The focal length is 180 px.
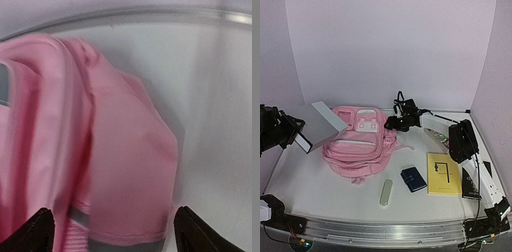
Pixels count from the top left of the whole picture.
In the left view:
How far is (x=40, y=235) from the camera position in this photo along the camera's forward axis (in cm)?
7.6

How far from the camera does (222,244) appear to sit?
0.051m

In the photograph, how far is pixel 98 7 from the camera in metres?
0.234

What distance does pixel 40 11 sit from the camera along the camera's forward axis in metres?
0.275

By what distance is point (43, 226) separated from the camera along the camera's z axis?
0.267ft

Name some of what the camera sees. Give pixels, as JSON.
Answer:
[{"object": "pink fabric", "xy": [125, 157]}]

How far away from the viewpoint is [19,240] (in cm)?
5.9

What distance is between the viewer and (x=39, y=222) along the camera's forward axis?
0.256ft

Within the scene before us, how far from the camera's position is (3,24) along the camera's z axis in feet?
1.137
